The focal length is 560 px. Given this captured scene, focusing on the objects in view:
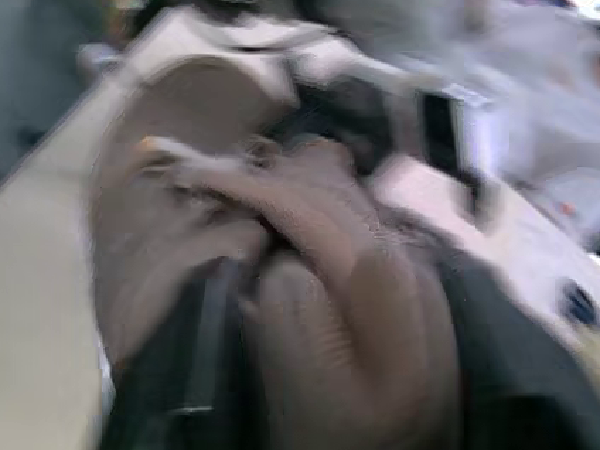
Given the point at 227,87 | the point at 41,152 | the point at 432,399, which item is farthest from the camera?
the point at 41,152

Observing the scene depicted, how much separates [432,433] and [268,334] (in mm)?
25

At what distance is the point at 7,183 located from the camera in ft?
1.370

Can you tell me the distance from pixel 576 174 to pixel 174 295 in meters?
1.070

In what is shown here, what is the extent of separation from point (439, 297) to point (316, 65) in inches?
7.15

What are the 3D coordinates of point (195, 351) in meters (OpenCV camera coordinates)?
(-0.013, 0.016, 0.068)

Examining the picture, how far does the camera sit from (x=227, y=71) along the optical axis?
0.665ft

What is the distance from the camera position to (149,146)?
16.7cm

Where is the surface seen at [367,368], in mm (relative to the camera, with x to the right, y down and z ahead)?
(8, 18, 69)

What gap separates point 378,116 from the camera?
0.236 metres

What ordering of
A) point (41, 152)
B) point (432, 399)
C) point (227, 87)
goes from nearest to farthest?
point (432, 399), point (227, 87), point (41, 152)

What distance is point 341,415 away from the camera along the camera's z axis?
68 mm

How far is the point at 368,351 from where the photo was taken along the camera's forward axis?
2.76 inches

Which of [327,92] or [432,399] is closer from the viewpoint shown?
[432,399]

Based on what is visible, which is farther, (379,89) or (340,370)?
(379,89)

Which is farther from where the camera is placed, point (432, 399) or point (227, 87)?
point (227, 87)

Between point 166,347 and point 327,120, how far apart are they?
0.573 feet

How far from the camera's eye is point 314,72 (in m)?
0.237

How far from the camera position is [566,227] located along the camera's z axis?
0.998m

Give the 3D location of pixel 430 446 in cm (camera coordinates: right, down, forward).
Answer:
(1.6, 2.7, 6.5)

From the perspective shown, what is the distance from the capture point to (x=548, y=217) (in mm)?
1009

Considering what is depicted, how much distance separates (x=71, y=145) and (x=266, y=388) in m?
0.438
